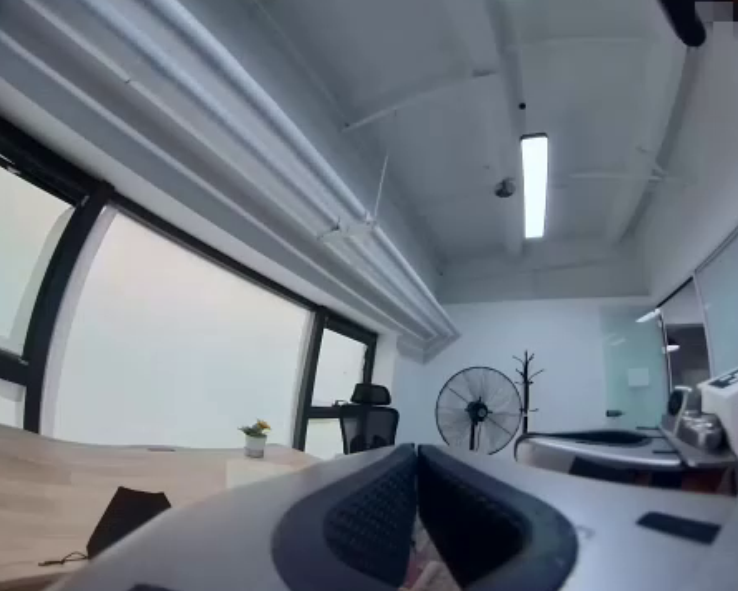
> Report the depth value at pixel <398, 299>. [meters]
2.45
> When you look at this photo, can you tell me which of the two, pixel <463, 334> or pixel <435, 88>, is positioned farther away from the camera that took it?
pixel <463, 334>
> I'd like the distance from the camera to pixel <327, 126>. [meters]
1.81
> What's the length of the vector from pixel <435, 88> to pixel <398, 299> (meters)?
1.83
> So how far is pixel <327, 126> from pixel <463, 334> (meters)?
2.97
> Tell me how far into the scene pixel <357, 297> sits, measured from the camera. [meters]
2.26
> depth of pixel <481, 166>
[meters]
2.32
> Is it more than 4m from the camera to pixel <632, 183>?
no
